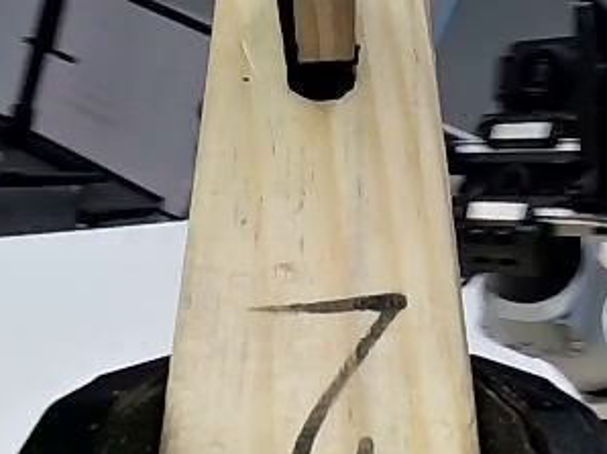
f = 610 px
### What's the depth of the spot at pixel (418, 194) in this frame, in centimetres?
about 9.6 cm

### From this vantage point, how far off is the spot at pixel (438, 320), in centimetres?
about 8.2 cm

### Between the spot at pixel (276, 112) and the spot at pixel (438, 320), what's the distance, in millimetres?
about 46 mm

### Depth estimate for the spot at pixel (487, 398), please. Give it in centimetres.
about 7.7 cm

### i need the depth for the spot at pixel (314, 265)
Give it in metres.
about 0.089 m

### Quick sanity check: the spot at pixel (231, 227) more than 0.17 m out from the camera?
no

